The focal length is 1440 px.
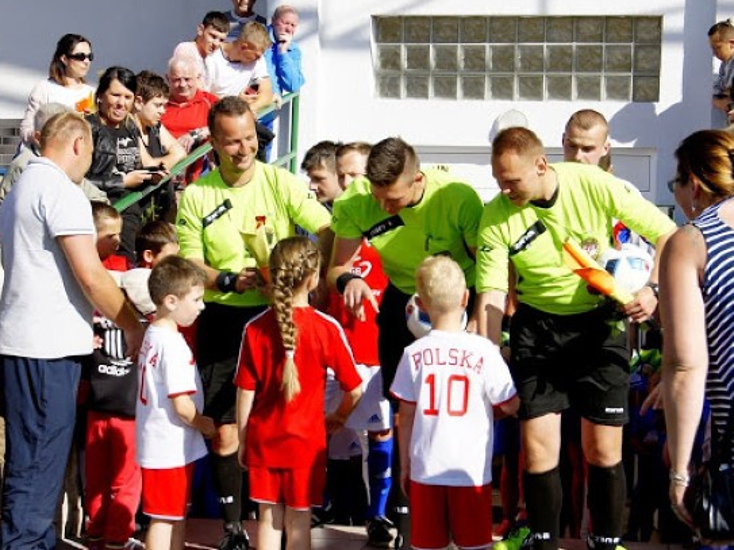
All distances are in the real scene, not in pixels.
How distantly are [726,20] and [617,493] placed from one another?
6293 mm

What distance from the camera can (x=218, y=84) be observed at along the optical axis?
11729mm

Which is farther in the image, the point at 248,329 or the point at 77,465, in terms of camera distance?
the point at 77,465

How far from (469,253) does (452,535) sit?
4.54ft

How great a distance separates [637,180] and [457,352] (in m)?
6.67

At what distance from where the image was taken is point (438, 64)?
12585mm

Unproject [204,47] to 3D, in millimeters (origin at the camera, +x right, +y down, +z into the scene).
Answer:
(-1324, -1854, 11787)

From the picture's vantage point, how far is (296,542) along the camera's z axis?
19.8 ft

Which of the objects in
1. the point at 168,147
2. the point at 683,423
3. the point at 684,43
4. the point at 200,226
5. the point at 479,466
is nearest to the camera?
the point at 683,423

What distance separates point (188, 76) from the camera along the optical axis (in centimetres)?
1095

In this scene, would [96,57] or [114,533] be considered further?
[96,57]

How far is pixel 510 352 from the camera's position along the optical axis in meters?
6.85

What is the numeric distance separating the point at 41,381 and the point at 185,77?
5.06 m

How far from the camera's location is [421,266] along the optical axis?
5914 mm

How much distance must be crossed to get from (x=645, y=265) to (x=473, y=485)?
49.0 inches

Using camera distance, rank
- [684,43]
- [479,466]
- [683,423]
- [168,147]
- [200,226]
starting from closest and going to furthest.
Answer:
1. [683,423]
2. [479,466]
3. [200,226]
4. [168,147]
5. [684,43]

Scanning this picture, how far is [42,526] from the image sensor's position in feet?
20.8

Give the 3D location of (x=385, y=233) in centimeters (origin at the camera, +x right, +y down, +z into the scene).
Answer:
(9, -19, 663)

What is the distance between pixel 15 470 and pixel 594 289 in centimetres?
263

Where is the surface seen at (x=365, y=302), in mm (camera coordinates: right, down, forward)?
(-6, 122, 6484)

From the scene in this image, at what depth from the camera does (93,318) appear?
7.05 metres

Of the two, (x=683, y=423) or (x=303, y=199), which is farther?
(x=303, y=199)

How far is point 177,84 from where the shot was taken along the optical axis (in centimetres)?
1091
